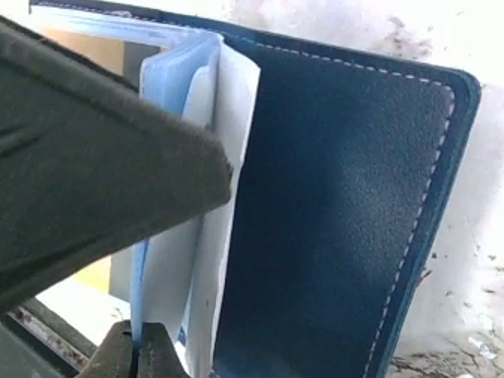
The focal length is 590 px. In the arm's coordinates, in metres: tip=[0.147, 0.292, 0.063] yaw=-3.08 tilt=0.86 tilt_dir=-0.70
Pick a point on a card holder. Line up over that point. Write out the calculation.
Card holder: at (360, 134)
Where the gripper would land: (230, 292)
Offset right in the image ≈ 0.038 m
Offset up in the image ≈ 0.049 m
Image right, in the arm's axes = (cos(yaw), sin(yaw)) = (cos(-3.08), sin(-3.08)) = (-0.998, -0.062)
Image up, in the arm's axes = (-sin(yaw), cos(yaw)) = (0.062, -0.998)
Move = offset right * image right + offset up * image up = 0.038 * (-0.998, -0.062) + 0.049 * (0.062, -0.998) = (-0.035, -0.051) m
Goal = tip + move = (0.147, 0.292) + (-0.035, -0.051) = (0.112, 0.241) m
Length of the move = sqrt((-0.035)^2 + (-0.051)^2) = 0.062 m
Already lined up (within 0.02 m)? 0.062 >= 0.02, so no
